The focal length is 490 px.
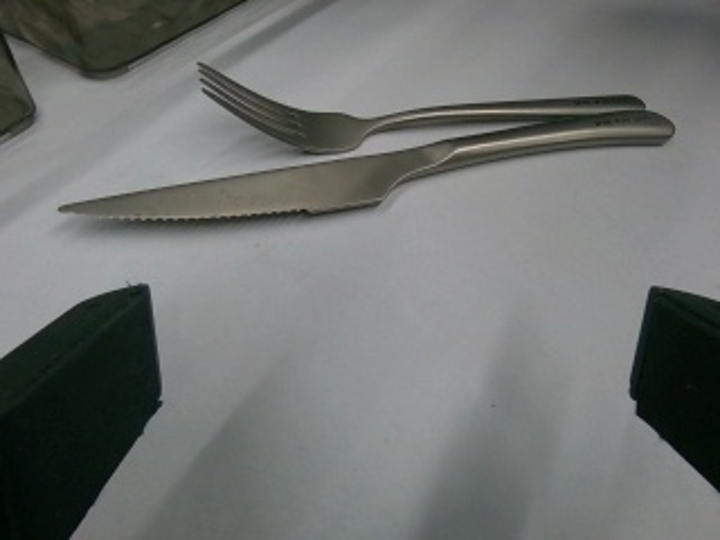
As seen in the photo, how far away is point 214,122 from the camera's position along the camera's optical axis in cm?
18.3

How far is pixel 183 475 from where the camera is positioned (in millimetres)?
109

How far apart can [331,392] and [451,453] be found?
1.29 inches

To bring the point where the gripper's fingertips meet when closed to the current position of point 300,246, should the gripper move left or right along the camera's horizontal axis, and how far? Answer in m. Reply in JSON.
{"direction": "left", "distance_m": 0.026}

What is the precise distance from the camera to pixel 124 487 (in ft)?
0.348

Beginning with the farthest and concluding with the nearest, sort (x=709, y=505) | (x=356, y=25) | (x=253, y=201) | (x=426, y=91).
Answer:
1. (x=356, y=25)
2. (x=426, y=91)
3. (x=253, y=201)
4. (x=709, y=505)

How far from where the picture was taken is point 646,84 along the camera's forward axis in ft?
0.793

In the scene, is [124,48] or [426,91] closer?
[124,48]

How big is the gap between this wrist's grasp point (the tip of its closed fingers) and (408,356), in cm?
2.7

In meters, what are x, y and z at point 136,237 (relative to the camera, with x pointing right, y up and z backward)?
(-0.068, 0.010, -0.147)

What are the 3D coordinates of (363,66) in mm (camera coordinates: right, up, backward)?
(1, 92, -220)

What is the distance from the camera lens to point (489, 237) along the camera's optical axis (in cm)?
16.5

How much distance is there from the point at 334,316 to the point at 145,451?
5.8 centimetres

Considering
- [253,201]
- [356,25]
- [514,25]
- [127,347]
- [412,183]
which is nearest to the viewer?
[127,347]

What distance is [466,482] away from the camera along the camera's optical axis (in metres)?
0.116

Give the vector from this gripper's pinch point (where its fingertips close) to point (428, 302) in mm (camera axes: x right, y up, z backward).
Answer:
(13, -2, -32)

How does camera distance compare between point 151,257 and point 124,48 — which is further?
point 124,48

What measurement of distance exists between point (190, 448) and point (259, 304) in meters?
0.042

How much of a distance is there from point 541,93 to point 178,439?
0.676 ft

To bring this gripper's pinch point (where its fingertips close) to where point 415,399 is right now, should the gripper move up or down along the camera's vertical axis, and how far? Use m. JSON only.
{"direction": "down", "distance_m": 0.026}

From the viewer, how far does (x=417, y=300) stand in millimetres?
146

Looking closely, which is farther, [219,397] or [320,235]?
[320,235]

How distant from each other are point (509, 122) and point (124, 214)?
0.152m

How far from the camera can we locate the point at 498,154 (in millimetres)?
187

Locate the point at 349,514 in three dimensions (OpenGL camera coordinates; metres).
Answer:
(-0.002, -0.054, -0.108)

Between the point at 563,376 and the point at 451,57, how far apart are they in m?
0.164

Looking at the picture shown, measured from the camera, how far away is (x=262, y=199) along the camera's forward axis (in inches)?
6.17
